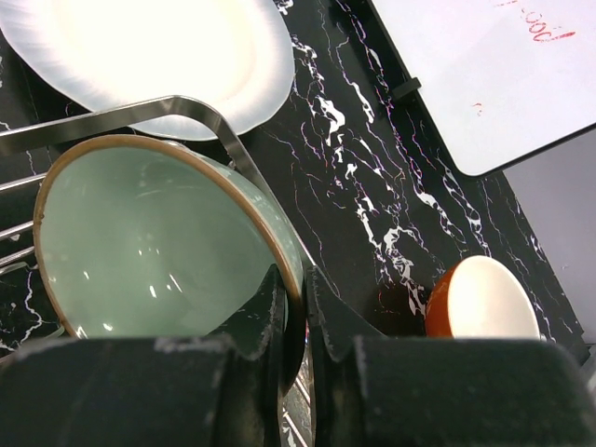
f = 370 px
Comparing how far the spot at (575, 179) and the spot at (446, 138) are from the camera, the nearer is the spot at (446, 138).
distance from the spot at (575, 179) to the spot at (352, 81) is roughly 332 mm
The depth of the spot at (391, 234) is 359 mm.
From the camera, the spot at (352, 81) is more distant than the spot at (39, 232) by 255 mm.
